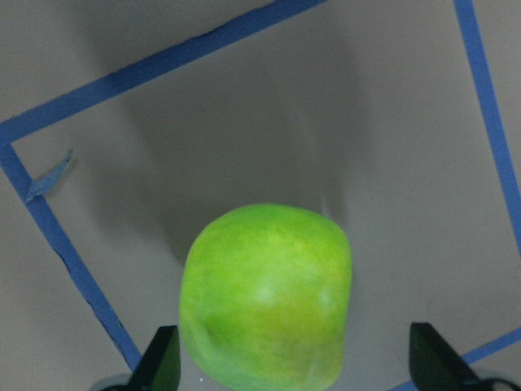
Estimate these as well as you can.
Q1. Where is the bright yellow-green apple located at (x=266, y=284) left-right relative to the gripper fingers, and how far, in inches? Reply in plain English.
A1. 0.4 inches left or so.

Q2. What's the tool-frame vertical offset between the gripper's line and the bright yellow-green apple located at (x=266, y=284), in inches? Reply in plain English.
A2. Go 0.8 inches up.

